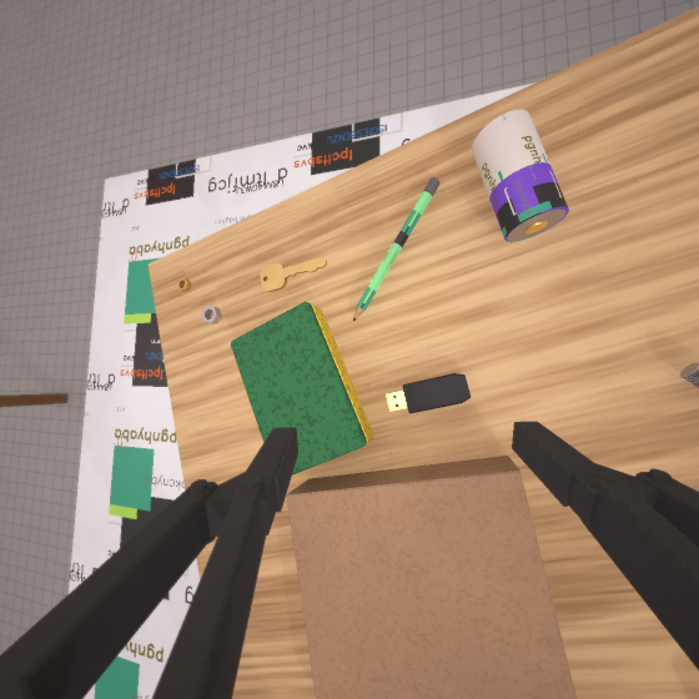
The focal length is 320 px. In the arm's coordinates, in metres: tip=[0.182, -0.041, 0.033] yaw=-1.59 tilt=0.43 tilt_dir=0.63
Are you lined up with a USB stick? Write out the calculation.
USB stick: at (430, 393)
Spot straight below the gripper: (419, 417)
Error right in the picture ~ 0.008 m
Error up in the picture ~ 0.016 m
Picture right, in the arm's axes = (cos(yaw), sin(yaw)) = (cos(-1.59), sin(-1.59)) = (-0.019, -1.000)
Picture up, in the arm's axes = (-sin(yaw), cos(yaw)) = (1.000, -0.019)
Move = error right * picture right + error up * picture up = 0.008 * (-0.019, -1.000) + 0.016 * (1.000, -0.019) = (0.016, -0.008) m
Target = tip + move = (0.182, -0.041) + (0.016, -0.008) = (0.198, -0.049) m
Length of the move = sqrt(0.016**2 + (-0.008)**2) = 0.018 m
Lined up (within 0.02 m)? 0.018 < 0.02, so yes
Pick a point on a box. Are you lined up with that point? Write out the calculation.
Box: at (426, 586)
Spot straight below the gripper: (419, 417)
Error right in the picture ~ 0.002 m
Error up in the picture ~ -0.080 m
Picture right, in the arm's axes = (cos(yaw), sin(yaw)) = (cos(-1.59), sin(-1.59)) = (-0.019, -1.000)
Picture up, in the arm's axes = (-sin(yaw), cos(yaw)) = (1.000, -0.019)
Move = error right * picture right + error up * picture up = 0.002 * (-0.019, -1.000) + (-0.080) * (1.000, -0.019) = (-0.080, 0.000) m
Target = tip + move = (0.182, -0.041) + (-0.080, 0.000) = (0.102, -0.041) m
Length of the move = sqrt((-0.080)**2 + 0.000**2) = 0.080 m
Lined up (within 0.02 m)? 0.080 >= 0.02, so no
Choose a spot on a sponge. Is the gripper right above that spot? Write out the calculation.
Sponge: at (302, 386)
Spot straight below the gripper: (419, 417)
Error right in the picture ~ -0.068 m
Error up in the picture ~ 0.023 m
Picture right, in the arm's axes = (cos(yaw), sin(yaw)) = (cos(-1.59), sin(-1.59)) = (-0.019, -1.000)
Picture up, in the arm's axes = (-sin(yaw), cos(yaw)) = (1.000, -0.019)
Move = error right * picture right + error up * picture up = -0.068 * (-0.019, -1.000) + 0.023 * (1.000, -0.019) = (0.024, 0.068) m
Target = tip + move = (0.182, -0.041) + (0.024, 0.068) = (0.206, 0.027) m
Length of the move = sqrt(0.024**2 + 0.068**2) = 0.072 m
Lined up (within 0.02 m)? 0.072 >= 0.02, so no
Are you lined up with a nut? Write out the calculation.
Nut: at (209, 312)
Spot straight below the gripper: (419, 417)
Error right in the picture ~ -0.161 m
Error up in the picture ~ 0.083 m
Picture right, in the arm's axes = (cos(yaw), sin(yaw)) = (cos(-1.59), sin(-1.59)) = (-0.019, -1.000)
Picture up, in the arm's axes = (-sin(yaw), cos(yaw)) = (1.000, -0.019)
Move = error right * picture right + error up * picture up = -0.161 * (-0.019, -1.000) + 0.083 * (1.000, -0.019) = (0.086, 0.159) m
Target = tip + move = (0.182, -0.041) + (0.086, 0.159) = (0.268, 0.118) m
Length of the move = sqrt(0.086**2 + 0.159**2) = 0.181 m
Lined up (within 0.02 m)? 0.181 >= 0.02, so no
